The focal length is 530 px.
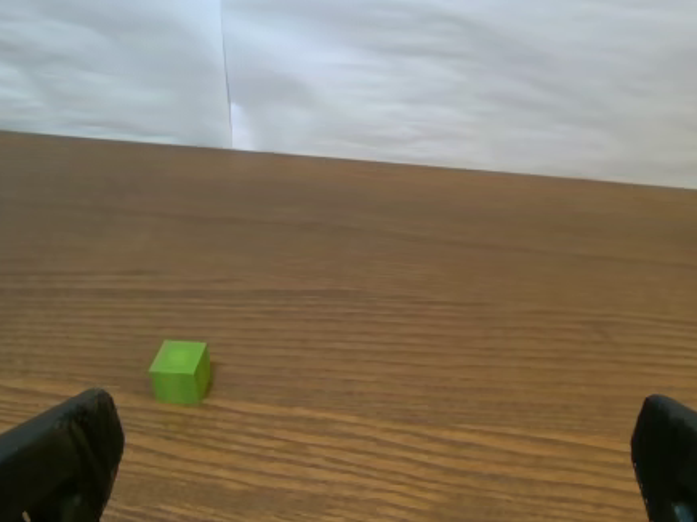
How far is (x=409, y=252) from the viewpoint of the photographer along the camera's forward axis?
0.472 metres

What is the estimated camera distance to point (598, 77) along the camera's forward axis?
1.794ft

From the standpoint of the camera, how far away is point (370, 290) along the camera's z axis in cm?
42.2

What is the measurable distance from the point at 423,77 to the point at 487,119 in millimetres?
87

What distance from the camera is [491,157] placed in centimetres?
61.5

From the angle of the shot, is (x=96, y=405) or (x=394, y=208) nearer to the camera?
(x=96, y=405)

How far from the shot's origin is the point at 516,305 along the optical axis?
0.411 m

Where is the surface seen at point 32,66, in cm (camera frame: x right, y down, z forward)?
(-37.2, -23.0, 63.4)

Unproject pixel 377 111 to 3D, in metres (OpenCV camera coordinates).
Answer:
(0.034, -0.172, 0.603)

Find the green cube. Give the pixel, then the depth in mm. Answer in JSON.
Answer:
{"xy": [178, 370], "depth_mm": 310}

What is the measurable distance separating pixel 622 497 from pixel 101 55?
658 millimetres

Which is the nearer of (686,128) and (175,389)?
(175,389)

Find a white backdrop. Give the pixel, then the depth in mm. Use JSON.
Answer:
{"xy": [507, 64], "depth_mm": 553}

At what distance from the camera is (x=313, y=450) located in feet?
0.965

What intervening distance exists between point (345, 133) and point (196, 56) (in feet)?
0.614

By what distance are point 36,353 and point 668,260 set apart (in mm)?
520

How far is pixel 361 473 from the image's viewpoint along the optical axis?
0.282 m

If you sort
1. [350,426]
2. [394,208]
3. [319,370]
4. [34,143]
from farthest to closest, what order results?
[34,143] > [394,208] > [319,370] > [350,426]

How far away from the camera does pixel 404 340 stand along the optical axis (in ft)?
1.226
